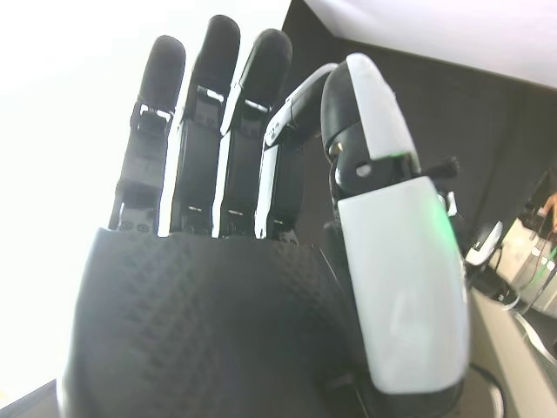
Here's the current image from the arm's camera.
Q: Can you tell how far point (485,59) is from the camera? A rough figure will do.
A: 59 centimetres
Q: Can you tell how far point (46,115) is from the camera? A rough figure will do.
A: 36 centimetres
Q: When you look at this picture and think about how far things are from the camera, which would you say is nearer, point (513,45) or point (20,139)?
A: Point (20,139)
Q: I need to know if point (478,103) is closer than 44 centimetres to the camera. True or false?
A: False
Q: In terms of depth, which comes first from the camera: point (15,23) or point (473,36)?
A: Point (15,23)
Q: how far is point (478,103) from point (513,45) in real life
A rough figure will do.
A: 26 centimetres
Q: Now find how far point (485,59) is from point (20,139). A rough figure will do.
A: 82 centimetres
Q: Give me the direct distance from point (473,36) to point (15,23). A rough figure will do.
A: 68 centimetres
